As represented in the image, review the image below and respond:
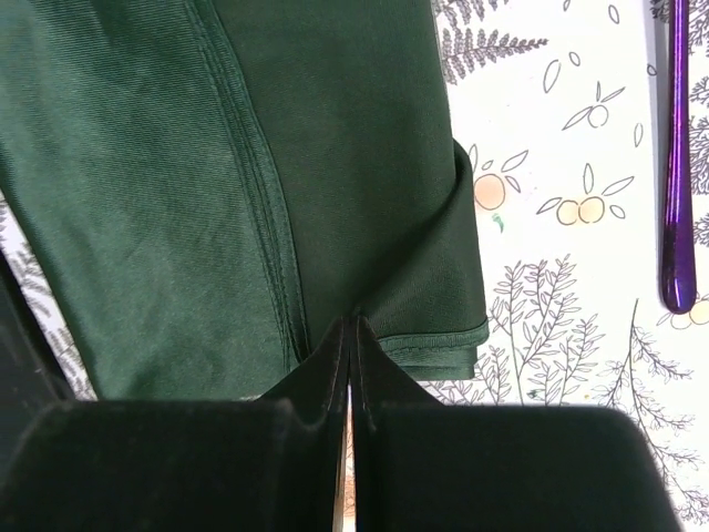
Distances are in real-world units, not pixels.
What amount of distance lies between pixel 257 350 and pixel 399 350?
5.5cm

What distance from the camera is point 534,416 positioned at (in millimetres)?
34

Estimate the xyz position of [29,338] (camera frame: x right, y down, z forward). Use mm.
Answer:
(-148, 31, 195)

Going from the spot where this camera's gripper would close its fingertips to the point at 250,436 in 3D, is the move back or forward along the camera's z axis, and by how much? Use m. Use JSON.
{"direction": "back", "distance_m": 0.116}

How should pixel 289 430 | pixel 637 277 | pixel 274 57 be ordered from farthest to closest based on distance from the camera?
pixel 637 277
pixel 274 57
pixel 289 430

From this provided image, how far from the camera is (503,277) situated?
0.165 meters

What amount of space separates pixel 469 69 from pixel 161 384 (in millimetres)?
168

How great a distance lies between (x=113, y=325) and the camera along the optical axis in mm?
180

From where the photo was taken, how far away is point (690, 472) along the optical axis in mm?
188

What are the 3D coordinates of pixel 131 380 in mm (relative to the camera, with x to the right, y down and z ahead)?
(-97, 47, 187)

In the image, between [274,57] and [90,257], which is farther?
[90,257]

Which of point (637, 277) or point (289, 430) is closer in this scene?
point (289, 430)

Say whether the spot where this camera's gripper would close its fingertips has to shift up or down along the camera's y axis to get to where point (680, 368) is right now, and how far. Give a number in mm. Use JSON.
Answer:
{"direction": "down", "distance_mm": 20}

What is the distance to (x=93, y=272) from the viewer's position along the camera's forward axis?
0.174 metres

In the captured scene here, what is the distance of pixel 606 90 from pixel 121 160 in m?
0.169

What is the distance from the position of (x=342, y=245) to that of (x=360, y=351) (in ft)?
0.171

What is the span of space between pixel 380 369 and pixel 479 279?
0.226 ft

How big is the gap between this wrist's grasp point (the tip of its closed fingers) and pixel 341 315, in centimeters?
1.0

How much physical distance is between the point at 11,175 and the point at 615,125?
0.219 m

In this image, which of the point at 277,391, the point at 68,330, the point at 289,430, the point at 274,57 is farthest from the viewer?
the point at 68,330

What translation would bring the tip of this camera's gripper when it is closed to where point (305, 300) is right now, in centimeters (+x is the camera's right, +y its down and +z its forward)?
(-1.7, -0.8, 1.0)

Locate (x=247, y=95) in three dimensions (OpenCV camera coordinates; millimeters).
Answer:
(-36, -58, 145)

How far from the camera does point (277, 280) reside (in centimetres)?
15.8

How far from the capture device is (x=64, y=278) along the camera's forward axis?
7.04 inches

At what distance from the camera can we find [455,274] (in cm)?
14.6

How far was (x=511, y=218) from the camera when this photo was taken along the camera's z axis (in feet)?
0.514

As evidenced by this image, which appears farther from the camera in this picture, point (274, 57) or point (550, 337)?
point (550, 337)
